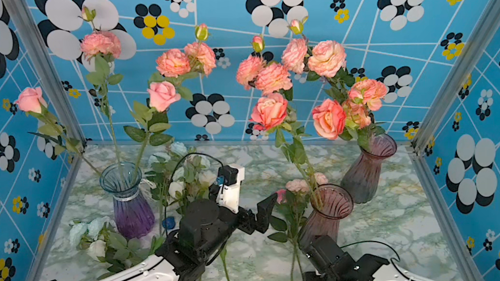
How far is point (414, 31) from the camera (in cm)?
95.0
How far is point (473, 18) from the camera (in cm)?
92.3
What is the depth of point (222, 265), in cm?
94.2
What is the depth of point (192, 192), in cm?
105.4
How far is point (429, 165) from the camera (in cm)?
121.3
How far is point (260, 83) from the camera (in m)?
0.724
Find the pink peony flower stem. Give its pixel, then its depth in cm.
(327, 57), 73.9 cm
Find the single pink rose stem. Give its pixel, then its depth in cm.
(329, 116), 68.6 cm
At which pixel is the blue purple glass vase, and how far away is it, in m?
(122, 180), 0.906 m
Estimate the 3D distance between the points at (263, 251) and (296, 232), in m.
0.106
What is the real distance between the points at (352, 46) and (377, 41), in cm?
6.7
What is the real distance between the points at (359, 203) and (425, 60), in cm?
45.3
